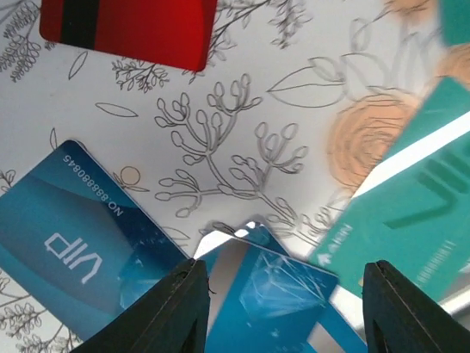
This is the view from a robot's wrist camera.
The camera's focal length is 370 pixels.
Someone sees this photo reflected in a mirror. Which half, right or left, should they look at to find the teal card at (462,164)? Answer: left
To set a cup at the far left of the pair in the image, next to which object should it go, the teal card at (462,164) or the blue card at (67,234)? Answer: the blue card
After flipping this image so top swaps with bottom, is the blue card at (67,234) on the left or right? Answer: left
